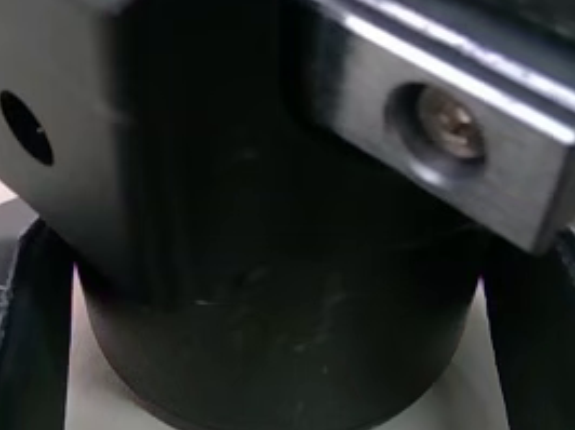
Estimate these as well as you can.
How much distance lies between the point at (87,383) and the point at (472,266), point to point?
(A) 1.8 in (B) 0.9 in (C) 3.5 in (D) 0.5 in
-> (A) 1.8 in
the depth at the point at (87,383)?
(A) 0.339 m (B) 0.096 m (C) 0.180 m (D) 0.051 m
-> (B) 0.096 m
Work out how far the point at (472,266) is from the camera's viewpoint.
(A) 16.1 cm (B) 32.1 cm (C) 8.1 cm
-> (C) 8.1 cm
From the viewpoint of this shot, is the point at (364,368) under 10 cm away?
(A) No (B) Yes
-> (B) Yes
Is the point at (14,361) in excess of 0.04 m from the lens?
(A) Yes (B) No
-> (A) Yes
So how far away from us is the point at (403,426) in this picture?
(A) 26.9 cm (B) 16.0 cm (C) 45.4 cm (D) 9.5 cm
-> (D) 9.5 cm
